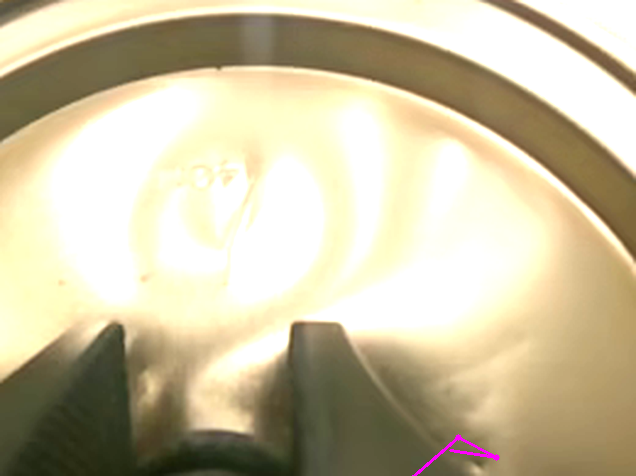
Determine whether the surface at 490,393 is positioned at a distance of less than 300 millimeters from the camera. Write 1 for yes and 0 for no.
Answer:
1
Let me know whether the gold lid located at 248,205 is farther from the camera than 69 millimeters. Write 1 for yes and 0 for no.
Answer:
1
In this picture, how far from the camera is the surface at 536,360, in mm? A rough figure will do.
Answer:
138
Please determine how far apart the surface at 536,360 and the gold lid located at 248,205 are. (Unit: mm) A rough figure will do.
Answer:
47
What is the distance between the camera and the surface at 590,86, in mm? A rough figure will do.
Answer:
134
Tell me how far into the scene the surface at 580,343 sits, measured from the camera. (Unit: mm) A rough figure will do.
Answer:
138
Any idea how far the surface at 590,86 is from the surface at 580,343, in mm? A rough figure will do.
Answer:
37
